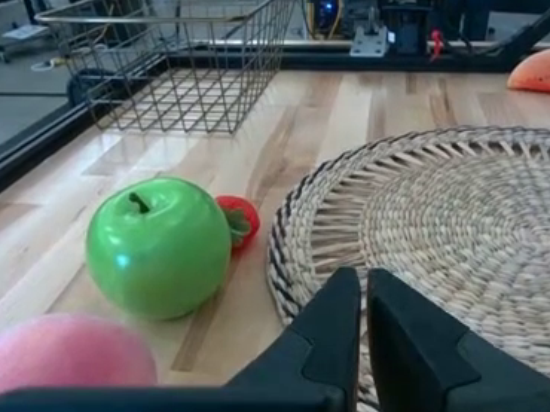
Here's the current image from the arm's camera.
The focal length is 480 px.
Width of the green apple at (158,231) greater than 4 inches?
No

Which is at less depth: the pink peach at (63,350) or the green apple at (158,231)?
pink peach

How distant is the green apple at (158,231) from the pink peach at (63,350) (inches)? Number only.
3.0

